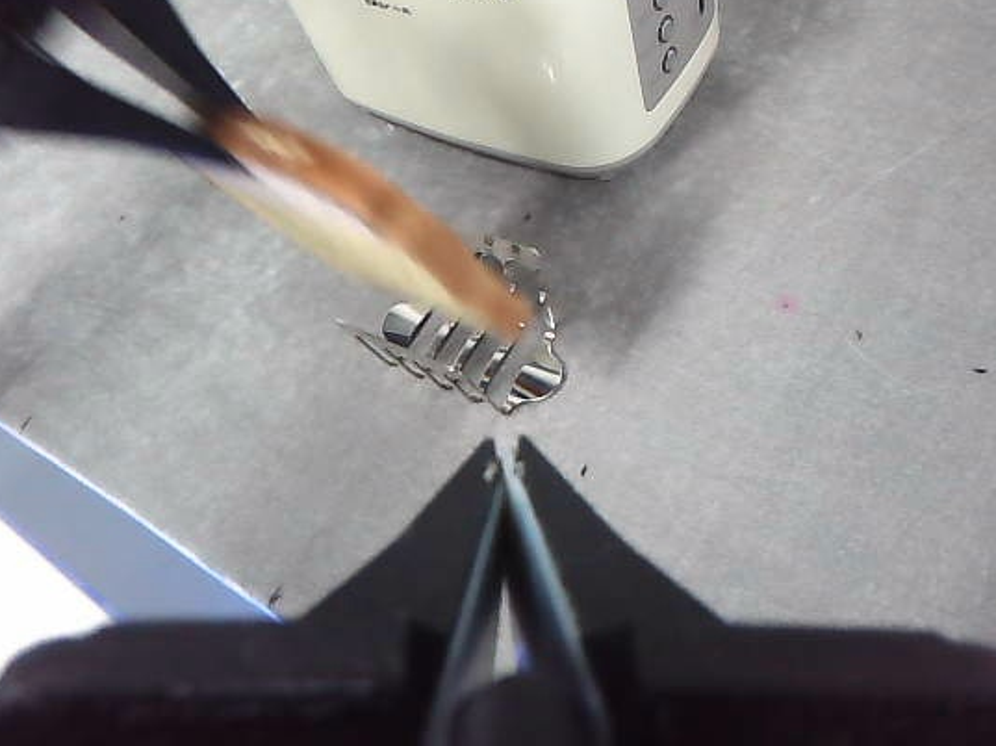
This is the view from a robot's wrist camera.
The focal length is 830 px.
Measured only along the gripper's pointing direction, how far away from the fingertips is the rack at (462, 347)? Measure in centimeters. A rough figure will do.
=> 31 cm
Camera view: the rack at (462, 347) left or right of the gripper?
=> Left
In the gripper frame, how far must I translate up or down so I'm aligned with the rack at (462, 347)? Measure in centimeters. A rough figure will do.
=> 12 cm down
